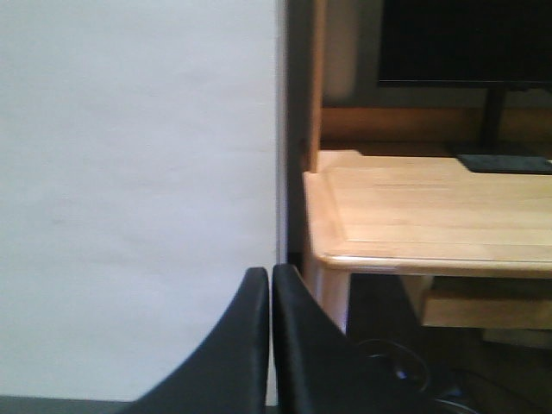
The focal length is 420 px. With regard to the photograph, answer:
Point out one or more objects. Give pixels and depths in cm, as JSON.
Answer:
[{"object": "white wall", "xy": [130, 172], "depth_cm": 83.0}]

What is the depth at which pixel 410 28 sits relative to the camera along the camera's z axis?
782 millimetres

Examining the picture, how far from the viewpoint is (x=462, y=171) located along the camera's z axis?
83.0 cm

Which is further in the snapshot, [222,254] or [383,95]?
[383,95]

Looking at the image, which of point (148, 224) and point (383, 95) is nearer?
point (148, 224)

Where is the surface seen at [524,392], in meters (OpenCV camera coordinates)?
(0.738, 0.583, 1.231)

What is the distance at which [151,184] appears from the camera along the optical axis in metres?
0.84

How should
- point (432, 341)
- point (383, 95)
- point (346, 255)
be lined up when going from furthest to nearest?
point (432, 341) → point (383, 95) → point (346, 255)

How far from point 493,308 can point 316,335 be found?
0.59 m

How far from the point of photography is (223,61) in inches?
29.23

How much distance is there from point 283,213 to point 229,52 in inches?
13.05

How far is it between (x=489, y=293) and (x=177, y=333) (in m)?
0.67

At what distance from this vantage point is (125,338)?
38.98 inches

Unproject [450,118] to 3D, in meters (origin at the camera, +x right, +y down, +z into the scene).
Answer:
(0.422, -0.162, 0.991)

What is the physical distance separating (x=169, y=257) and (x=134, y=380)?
0.37 m

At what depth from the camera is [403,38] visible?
2.589 ft

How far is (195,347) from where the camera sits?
992 millimetres

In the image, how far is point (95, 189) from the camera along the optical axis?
0.85m
